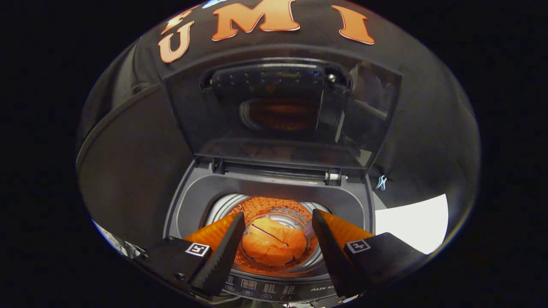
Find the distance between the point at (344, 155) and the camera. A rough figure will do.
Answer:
23 cm, roughly.
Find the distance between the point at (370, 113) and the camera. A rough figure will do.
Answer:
16 cm, roughly.
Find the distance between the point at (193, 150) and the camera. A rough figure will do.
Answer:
27 cm, roughly.
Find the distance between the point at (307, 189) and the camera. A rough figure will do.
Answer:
26 cm, roughly.
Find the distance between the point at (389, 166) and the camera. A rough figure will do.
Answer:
74 cm, roughly.
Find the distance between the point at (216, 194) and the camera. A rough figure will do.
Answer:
31 cm, roughly.
